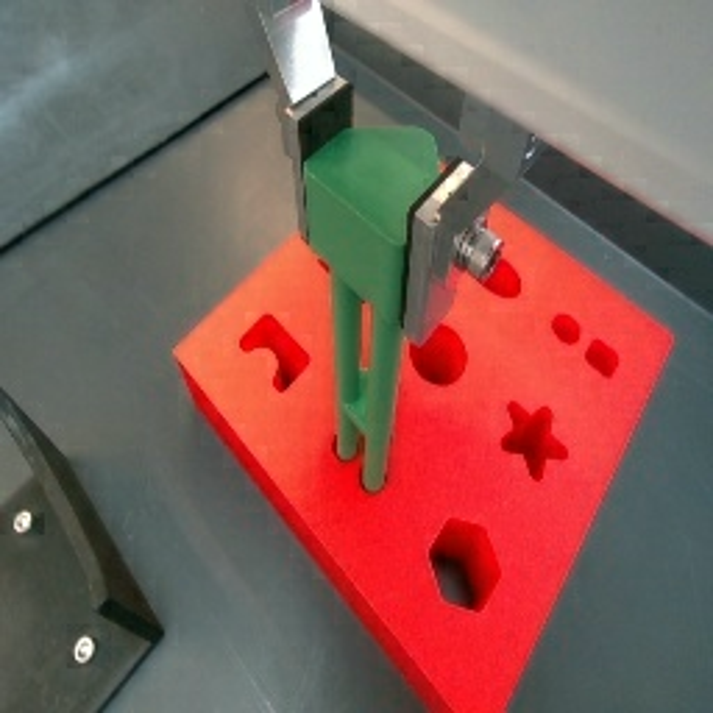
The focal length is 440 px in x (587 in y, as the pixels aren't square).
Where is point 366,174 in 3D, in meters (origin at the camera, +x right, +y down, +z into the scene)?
(0.005, -0.041, 0.129)

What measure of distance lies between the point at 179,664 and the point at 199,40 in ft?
1.367

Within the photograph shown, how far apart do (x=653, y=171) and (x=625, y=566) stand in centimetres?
26.2

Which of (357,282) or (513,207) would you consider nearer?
(357,282)

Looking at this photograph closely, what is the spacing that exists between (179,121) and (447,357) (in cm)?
31.8

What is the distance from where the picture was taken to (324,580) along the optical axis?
0.254 metres

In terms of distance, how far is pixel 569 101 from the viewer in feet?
0.225

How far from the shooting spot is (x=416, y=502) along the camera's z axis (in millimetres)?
225

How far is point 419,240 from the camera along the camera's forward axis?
112 mm

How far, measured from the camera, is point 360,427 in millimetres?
196

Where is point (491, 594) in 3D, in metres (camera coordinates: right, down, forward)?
(0.068, 0.086, 0.207)

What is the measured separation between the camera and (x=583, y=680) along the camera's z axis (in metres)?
0.236

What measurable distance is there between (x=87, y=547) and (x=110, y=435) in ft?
0.332

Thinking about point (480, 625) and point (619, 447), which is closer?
point (480, 625)

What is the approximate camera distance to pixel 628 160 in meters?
0.067

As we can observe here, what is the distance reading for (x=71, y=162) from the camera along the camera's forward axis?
376mm

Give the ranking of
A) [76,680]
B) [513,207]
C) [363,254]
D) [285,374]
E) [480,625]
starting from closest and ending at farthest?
[363,254]
[480,625]
[76,680]
[285,374]
[513,207]

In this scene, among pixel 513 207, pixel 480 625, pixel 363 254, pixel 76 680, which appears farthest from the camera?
pixel 513 207

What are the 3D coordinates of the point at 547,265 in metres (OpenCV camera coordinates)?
(0.137, -0.047, 0.299)

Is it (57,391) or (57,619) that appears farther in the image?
(57,391)

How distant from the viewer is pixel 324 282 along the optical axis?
0.288 metres

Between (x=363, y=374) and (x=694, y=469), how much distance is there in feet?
0.822
